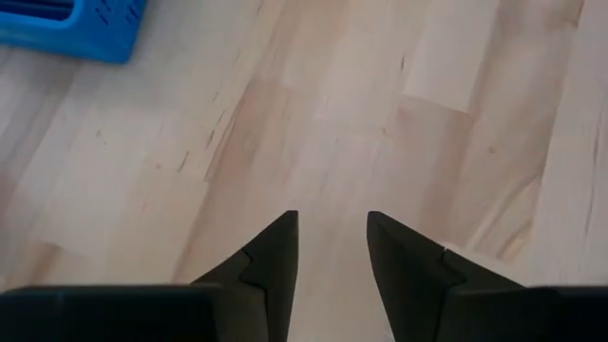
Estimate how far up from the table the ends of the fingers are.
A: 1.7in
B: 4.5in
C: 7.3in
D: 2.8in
D
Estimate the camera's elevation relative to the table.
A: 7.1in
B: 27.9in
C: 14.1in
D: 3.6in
A
